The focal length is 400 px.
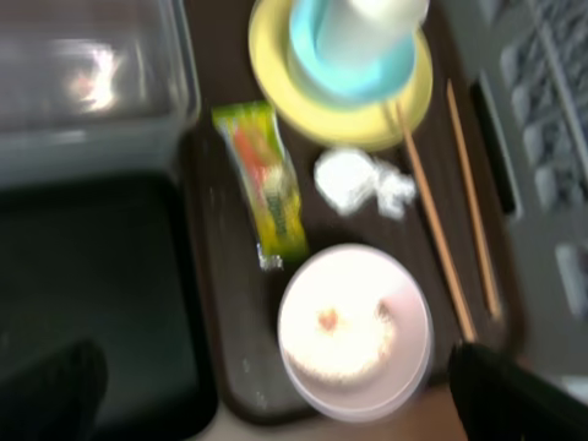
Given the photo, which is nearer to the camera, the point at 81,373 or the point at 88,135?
the point at 81,373

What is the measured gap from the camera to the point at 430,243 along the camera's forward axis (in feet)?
1.25

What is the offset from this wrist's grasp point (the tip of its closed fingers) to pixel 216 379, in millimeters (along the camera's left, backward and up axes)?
(51, -186, -79)

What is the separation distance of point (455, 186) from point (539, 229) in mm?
83

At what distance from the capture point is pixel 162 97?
324 mm

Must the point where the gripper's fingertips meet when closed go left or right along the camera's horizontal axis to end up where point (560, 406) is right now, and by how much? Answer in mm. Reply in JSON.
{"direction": "right", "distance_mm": 48}

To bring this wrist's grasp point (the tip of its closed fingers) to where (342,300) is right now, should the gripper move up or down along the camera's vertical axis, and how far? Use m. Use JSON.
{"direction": "down", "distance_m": 0.034}

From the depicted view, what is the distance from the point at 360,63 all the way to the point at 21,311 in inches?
13.03

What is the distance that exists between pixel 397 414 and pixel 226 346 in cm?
15.9

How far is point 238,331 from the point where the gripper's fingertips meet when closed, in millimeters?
227

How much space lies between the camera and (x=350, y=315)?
33.5 cm

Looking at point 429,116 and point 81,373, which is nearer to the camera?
point 81,373

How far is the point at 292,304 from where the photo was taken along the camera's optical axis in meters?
0.32

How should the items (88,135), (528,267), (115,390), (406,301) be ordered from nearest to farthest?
1. (88,135)
2. (115,390)
3. (406,301)
4. (528,267)

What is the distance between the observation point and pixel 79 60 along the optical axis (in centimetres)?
31.3

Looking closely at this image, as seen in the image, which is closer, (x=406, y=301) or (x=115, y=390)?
(x=115, y=390)

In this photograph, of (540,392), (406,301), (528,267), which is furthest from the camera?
(528,267)

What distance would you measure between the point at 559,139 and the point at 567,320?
157 mm

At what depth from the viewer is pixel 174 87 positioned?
264 millimetres

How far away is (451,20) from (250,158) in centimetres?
27.8

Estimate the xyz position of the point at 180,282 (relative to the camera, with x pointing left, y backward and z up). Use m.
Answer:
(0.088, -0.304, -0.048)

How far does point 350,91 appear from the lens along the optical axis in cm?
37.3

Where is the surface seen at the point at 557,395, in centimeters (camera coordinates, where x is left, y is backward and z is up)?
(-4.5, -7.0, -3.0)

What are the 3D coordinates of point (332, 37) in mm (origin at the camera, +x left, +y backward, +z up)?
(-32, -333, 153)

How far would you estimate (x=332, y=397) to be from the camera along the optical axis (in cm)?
30.5

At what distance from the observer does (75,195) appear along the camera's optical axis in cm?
28.4

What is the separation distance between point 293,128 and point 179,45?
142 mm
